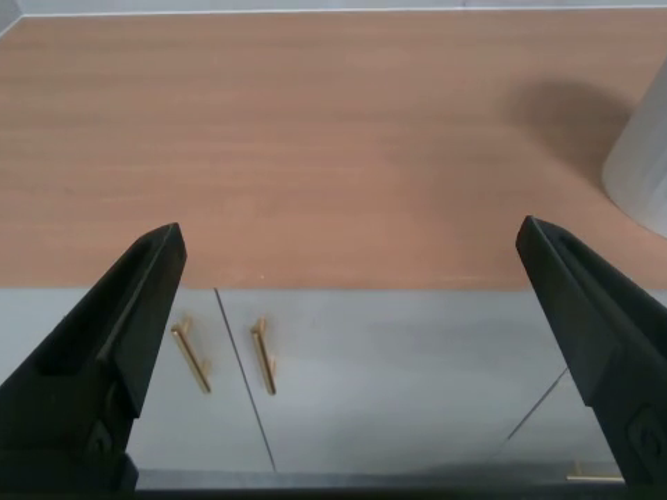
The surface at (253, 84) sits 0.62 m from the camera.
In the real scene, the surface at (489, 163) and the surface at (196, 324) are separated by 0.37 m, point to point.
The photo places the surface at (428, 284) at a depth of 0.41 m.
The distance from the surface at (275, 300) to the surface at (253, 84) is 0.34 m.
The distance from the surface at (428, 284) to the surface at (612, 240) is 0.19 m.
From where the picture was taken, the surface at (489, 163) is about 0.52 m away.
The surface at (196, 324) is at a depth of 0.48 m.
